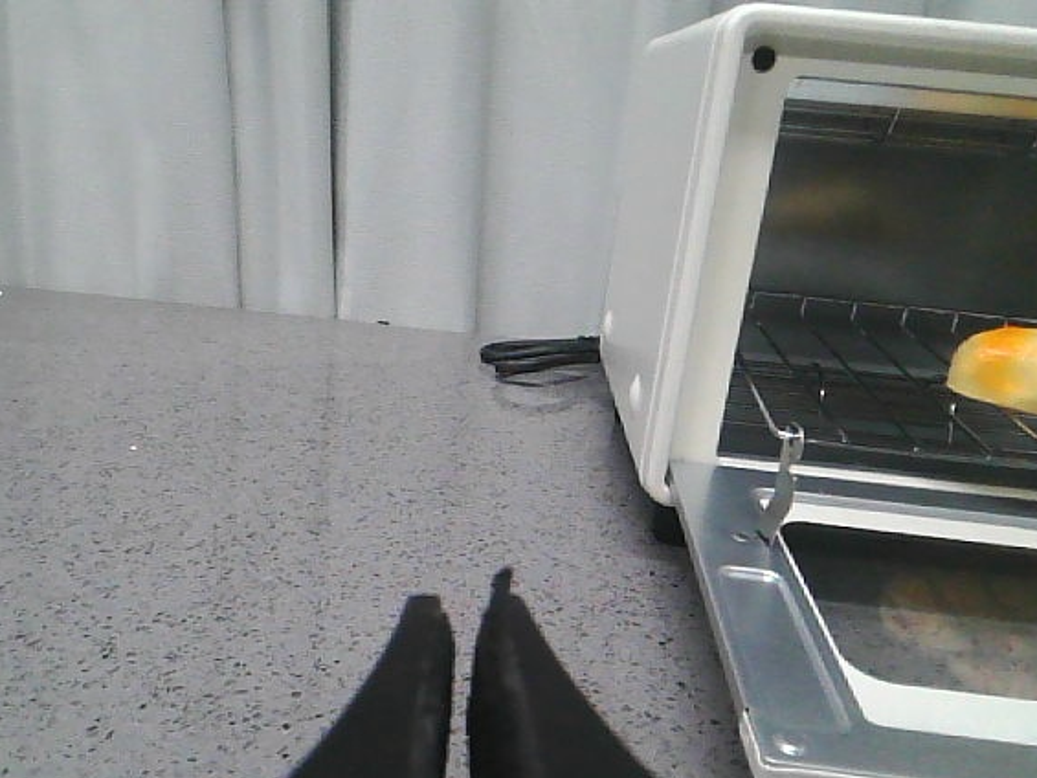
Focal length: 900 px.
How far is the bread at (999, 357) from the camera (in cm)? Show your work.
True size ≈ 2.9 cm
Edge pixels: (999, 327), (999, 406)
Size in pixels = 406 − 327 = 79 px
Distance from the camera = focal length × true size / size in pixels = 900 × 2.9 / 79 = 33.0 cm
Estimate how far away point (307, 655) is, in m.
0.279
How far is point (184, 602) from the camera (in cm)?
30.1
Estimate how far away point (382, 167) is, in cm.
62.9
